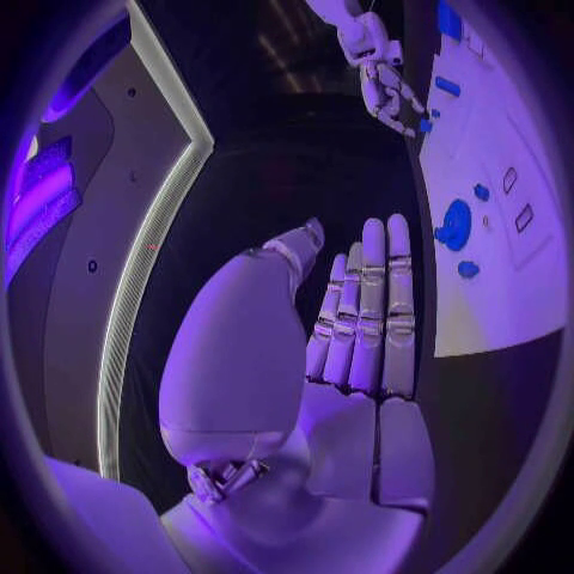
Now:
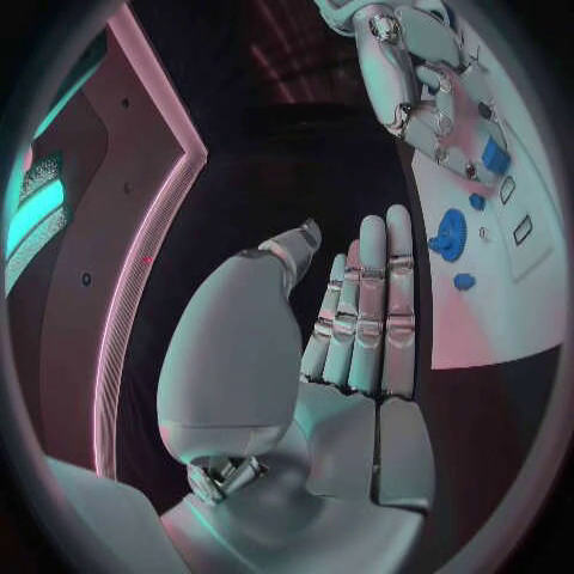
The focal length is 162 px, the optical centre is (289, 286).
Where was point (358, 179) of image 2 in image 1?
[365, 171]
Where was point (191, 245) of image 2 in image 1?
[198, 233]
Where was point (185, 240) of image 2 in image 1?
[192, 228]
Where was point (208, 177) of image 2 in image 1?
[215, 166]
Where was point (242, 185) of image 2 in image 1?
[248, 174]
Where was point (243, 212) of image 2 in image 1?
[249, 200]
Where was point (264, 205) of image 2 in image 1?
[271, 193]
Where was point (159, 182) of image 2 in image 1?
[166, 170]
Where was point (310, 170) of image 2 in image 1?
[317, 160]
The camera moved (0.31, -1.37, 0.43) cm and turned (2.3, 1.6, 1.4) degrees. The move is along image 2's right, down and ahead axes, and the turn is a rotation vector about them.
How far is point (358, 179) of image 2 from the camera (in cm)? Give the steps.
Match in image 1: (365, 171)
Lens distortion: too large to triangulate
Depth by eye ≈ 79.3 cm
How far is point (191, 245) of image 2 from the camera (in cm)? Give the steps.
Match in image 1: (198, 233)
Lens distortion: too large to triangulate
Depth by eye ≈ 94.0 cm
